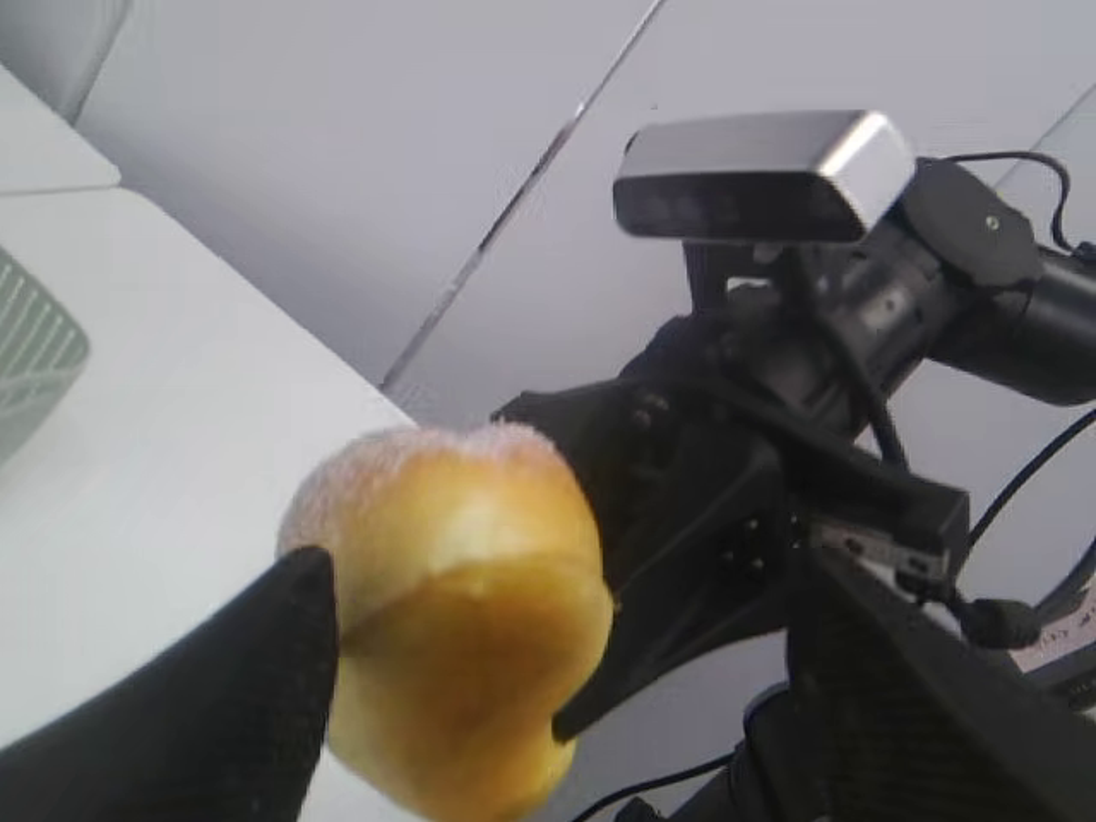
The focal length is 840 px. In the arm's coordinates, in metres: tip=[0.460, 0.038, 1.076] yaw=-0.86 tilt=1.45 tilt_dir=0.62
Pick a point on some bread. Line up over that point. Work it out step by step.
Bread: at (454, 619)
Where the gripper would land: (564, 604)
Error right in the picture ≈ -0.014 m
Error up in the picture ≈ -0.007 m
Picture right, in the arm's axes = (cos(yaw), sin(yaw)) = (cos(-0.86), sin(-0.86)) = (0.652, -0.758)
Picture up, in the arm's axes = (-sin(yaw), cos(yaw)) = (0.758, 0.652)
Move = error right × picture right + error up × picture up = -0.014 × (0.652, -0.758) + (-0.007) × (0.758, 0.652) = (-0.014, 0.006) m
Goal = tip + move = (0.460, 0.038) + (-0.014, 0.006) = (0.446, 0.044) m
Distance to move = √((-0.014)² + 0.006²) = 0.015 m
Lined up to begin with (within 0.02 m)? 0.015 < 0.02, so yes
